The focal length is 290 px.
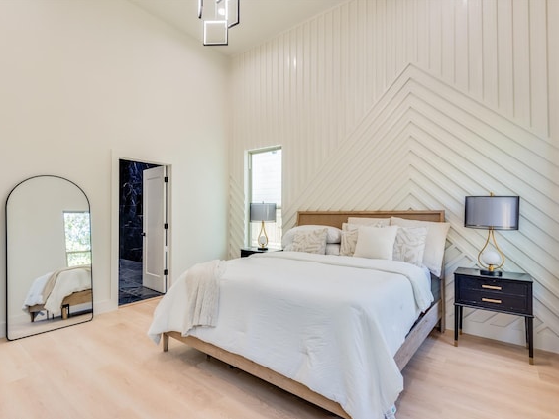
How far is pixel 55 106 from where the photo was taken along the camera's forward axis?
11.2 ft

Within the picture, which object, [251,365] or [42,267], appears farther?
[42,267]

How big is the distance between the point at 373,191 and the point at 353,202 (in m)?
0.31

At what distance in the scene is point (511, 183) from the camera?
2.74 m

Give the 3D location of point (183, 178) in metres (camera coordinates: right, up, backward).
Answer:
(-1.51, 0.49, -4.71)

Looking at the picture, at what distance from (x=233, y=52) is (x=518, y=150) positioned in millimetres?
4612

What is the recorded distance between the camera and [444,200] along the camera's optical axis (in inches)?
123

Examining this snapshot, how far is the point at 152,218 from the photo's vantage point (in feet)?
16.0

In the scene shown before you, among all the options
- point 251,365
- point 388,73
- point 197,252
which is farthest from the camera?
point 197,252

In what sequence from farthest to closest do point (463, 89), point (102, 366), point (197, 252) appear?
1. point (197, 252)
2. point (463, 89)
3. point (102, 366)

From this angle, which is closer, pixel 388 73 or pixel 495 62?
pixel 495 62

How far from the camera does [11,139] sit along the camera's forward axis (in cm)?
313

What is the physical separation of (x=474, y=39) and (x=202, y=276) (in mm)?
3540

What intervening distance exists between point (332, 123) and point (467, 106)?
163 centimetres

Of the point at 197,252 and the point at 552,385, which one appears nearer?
the point at 552,385

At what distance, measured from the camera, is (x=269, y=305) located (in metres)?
1.94

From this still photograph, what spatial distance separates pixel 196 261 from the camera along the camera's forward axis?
4874mm

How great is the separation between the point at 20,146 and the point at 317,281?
3.41 m

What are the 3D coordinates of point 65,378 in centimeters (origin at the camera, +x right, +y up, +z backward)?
(-159, -127, -225)

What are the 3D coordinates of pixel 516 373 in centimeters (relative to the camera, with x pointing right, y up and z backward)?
(185, -128, -219)

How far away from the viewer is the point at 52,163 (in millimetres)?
3410

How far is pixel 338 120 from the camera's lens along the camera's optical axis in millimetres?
3985

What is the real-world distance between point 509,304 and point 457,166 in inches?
55.6
